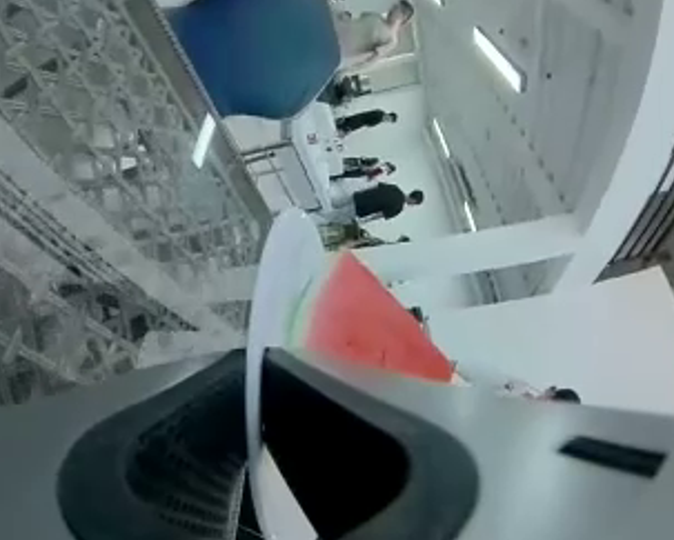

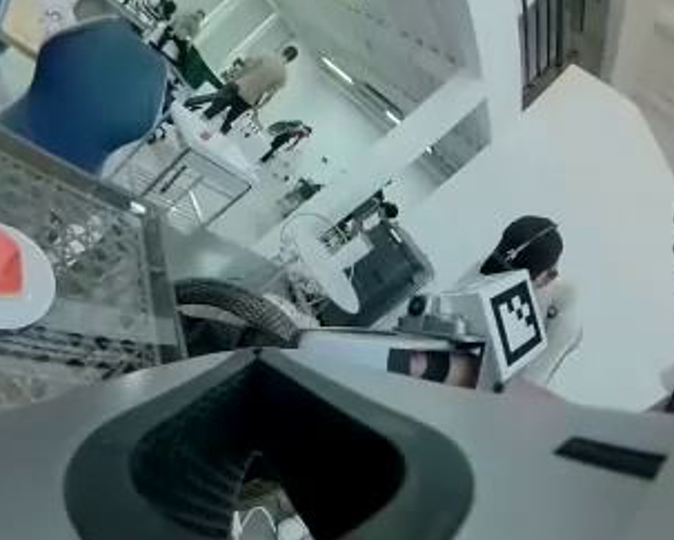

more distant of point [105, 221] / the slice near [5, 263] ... point [105, 221]
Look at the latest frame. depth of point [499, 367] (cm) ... 24
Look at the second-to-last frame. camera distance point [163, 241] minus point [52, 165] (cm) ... 14
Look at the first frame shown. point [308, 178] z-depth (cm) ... 202
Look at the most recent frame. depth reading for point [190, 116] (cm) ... 180
